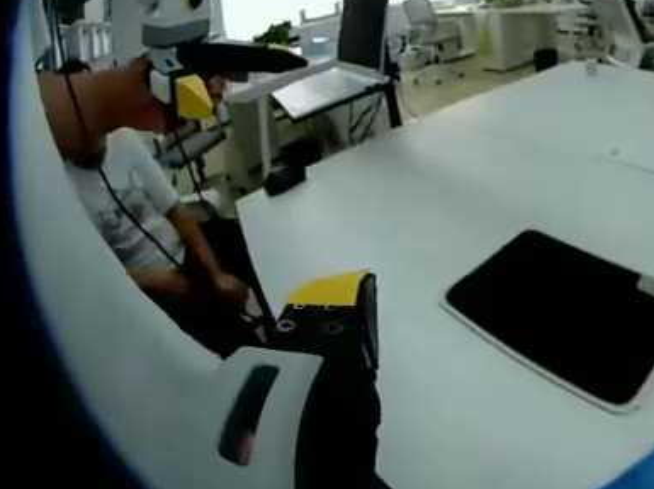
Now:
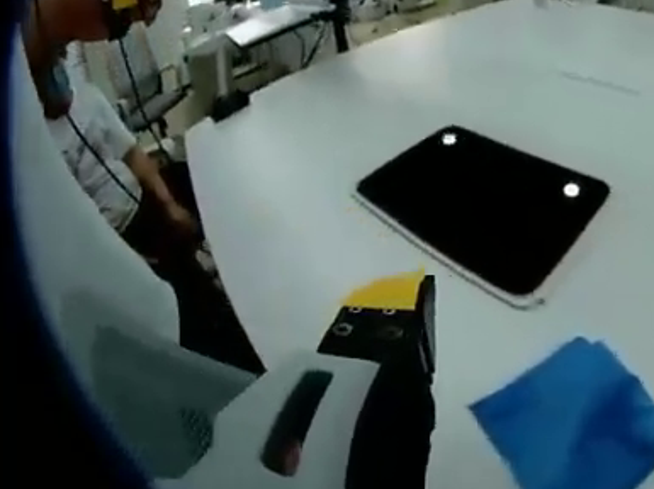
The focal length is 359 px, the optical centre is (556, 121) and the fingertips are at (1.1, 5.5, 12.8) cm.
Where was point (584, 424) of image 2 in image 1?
out of view
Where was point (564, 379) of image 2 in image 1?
out of view
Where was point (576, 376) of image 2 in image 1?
out of view
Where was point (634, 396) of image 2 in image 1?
out of view
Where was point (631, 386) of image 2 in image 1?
out of view
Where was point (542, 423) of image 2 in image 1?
out of view
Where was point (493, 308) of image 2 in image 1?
[593, 414]
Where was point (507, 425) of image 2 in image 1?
out of view
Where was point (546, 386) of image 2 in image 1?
[647, 480]
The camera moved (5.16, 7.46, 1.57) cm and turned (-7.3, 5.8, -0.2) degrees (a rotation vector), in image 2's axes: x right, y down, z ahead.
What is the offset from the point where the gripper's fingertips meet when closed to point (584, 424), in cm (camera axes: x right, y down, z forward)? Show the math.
Match in image 1: out of view, so can't triangulate
Estimated depth ≈ 14.4 cm
Right of the camera ≈ 1.6 cm
Down from the camera ≈ 16.7 cm
From the fingertips = (right, down, depth) - fingertips = (1.6, 16.7, 14.4) - (1.1, 5.5, 12.8) = (0.5, 11.2, 1.6) cm
Would closing now pinch that exact spot? no
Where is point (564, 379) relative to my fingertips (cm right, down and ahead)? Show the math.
Match in image 1: out of view, so can't triangulate
Estimated depth ≈ 17.2 cm
Right of the camera ≈ 0.5 cm
Down from the camera ≈ 15.3 cm
From the fingertips = (right, down, depth) - fingertips = (0.5, 15.3, 17.2) - (1.1, 5.5, 12.8) = (-0.6, 9.8, 4.4) cm
Would closing now pinch that exact spot? no
